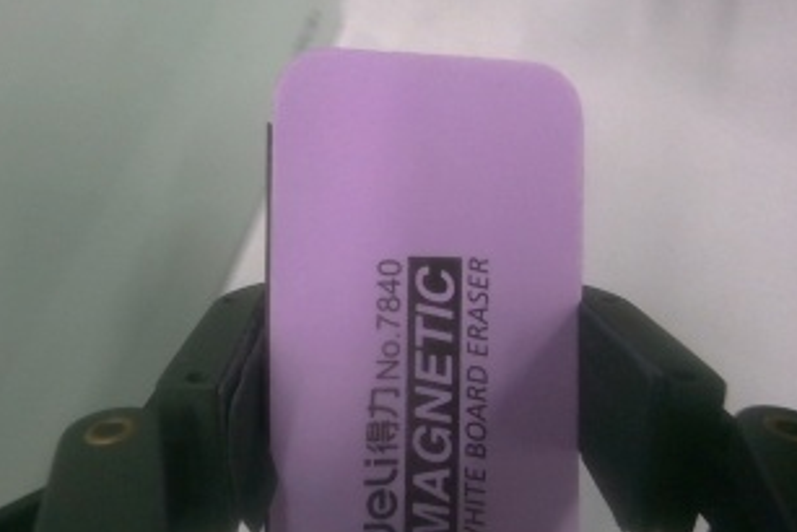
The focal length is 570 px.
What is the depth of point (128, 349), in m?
0.145
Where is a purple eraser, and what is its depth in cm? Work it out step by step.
Position in the image: (427, 190)
Edges: (271, 325), (575, 325)
Apparent size = 575 − 271 = 304 px
Physical size ≈ 4.8 cm
Distance = focal length × physical size / apparent size = 570 × 4.8 / 304 = 9.0 cm
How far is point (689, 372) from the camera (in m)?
0.070
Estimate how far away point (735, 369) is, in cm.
17.2
